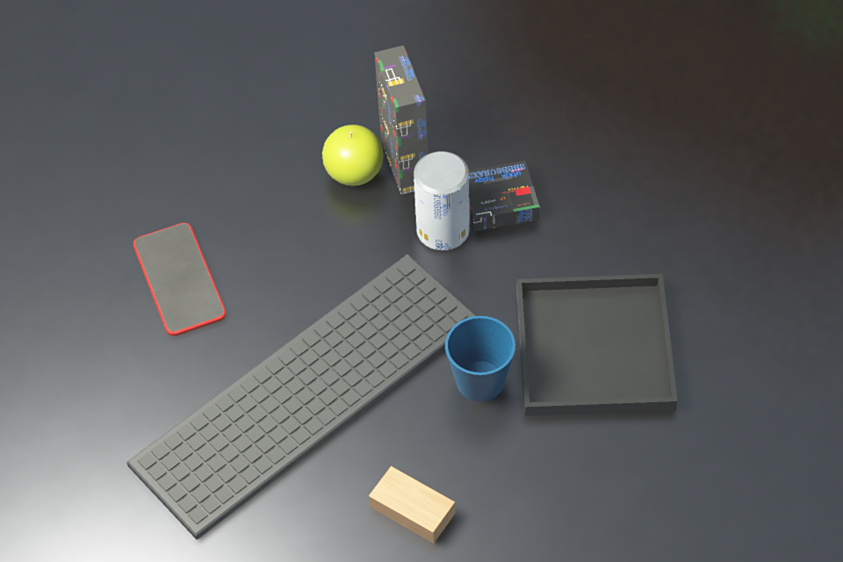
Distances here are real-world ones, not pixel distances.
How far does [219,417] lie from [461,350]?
29.5 cm

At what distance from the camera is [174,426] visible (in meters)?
2.299

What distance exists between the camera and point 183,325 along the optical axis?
93.32 inches

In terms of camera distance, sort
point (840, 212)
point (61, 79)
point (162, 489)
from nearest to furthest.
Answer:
point (162, 489) → point (840, 212) → point (61, 79)

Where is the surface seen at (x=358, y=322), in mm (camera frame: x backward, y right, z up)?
(-2355, -76, -50)

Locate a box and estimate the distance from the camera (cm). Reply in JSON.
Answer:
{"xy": [501, 196], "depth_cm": 244.3}

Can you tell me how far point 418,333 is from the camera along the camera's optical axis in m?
2.343

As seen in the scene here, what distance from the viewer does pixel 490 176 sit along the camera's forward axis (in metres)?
2.461

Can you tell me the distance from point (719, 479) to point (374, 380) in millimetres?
417

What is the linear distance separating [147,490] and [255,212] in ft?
1.350

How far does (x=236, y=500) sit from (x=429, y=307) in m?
0.340

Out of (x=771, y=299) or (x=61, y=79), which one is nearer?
(x=771, y=299)

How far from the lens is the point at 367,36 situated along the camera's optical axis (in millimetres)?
2640

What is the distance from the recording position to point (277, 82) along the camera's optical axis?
8.524 ft

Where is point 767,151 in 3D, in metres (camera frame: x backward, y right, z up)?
(-2.507, 0.444, 0.166)

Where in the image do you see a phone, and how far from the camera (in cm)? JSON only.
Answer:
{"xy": [179, 279], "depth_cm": 240.9}

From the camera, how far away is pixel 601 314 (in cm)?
236.7

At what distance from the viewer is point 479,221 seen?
2.433 meters

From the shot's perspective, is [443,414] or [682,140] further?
[682,140]
